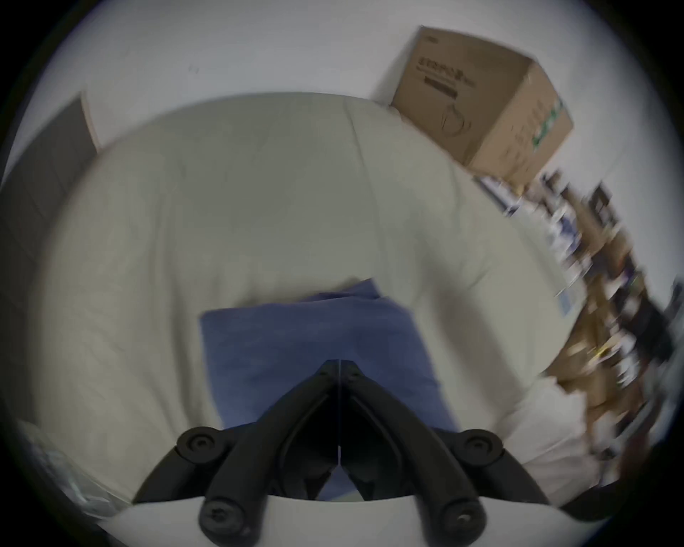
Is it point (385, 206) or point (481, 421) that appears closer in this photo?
point (481, 421)

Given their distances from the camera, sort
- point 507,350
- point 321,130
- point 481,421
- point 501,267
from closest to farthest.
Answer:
1. point 481,421
2. point 507,350
3. point 501,267
4. point 321,130

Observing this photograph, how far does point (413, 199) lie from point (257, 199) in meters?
0.27

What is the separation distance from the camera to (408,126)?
60.1cm

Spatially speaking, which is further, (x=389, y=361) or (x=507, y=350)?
(x=507, y=350)

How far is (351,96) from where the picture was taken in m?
0.70

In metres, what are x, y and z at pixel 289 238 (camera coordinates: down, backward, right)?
(-0.047, -0.251, -0.068)

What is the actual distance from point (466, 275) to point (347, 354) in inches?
9.27

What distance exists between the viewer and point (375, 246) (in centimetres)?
27.3

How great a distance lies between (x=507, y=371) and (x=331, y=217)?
1.192ft

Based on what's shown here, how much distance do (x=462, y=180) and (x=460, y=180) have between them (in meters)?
0.01

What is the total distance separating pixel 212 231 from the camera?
233mm

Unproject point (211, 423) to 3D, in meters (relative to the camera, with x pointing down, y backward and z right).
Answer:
(0.149, -0.136, -0.130)

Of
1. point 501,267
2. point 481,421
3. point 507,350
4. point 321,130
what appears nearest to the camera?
point 481,421

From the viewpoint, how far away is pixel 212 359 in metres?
0.16

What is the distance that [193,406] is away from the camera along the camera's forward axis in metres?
0.14

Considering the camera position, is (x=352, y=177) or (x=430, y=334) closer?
(x=430, y=334)

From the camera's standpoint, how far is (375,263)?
0.26 meters

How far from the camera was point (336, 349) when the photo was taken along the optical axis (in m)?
0.18

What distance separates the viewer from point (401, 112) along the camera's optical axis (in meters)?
0.73

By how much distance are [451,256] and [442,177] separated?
262 mm

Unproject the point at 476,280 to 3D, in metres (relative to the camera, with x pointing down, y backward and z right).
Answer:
(0.011, -0.289, 0.223)

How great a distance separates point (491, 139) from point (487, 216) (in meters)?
0.29
